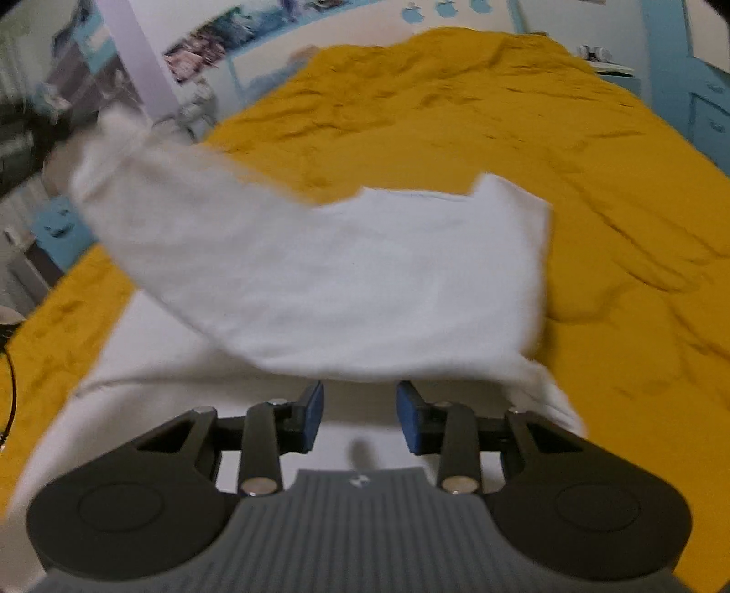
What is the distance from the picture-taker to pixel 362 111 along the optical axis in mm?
786

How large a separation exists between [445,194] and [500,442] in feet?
0.999

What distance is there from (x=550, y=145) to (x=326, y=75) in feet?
3.416

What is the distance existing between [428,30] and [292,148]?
89.2 cm

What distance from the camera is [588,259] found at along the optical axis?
214 mm

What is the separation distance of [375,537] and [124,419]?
0.269 m

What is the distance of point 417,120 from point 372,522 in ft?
2.110

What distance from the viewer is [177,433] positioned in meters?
0.078

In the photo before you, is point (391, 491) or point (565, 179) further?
point (565, 179)

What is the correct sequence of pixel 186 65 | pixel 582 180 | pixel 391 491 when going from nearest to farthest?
pixel 391 491 < pixel 582 180 < pixel 186 65

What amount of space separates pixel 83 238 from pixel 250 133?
1356 mm

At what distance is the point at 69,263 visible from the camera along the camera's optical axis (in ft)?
4.727

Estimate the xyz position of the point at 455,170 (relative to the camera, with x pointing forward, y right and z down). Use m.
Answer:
(0.367, 0.110, -0.160)

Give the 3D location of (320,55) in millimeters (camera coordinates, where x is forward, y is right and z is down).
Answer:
(1096, -164, -1017)

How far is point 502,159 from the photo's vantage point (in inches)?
13.94

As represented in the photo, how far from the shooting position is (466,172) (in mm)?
358

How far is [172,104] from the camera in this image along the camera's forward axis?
5.467ft

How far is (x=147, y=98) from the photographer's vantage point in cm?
147.7

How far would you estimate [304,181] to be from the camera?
19.80 inches

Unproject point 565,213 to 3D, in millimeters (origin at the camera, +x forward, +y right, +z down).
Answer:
(257, 180, -84)

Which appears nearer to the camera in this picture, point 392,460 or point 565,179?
point 392,460

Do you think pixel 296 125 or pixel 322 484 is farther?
pixel 296 125

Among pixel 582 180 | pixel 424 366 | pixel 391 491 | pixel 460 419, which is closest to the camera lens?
pixel 391 491
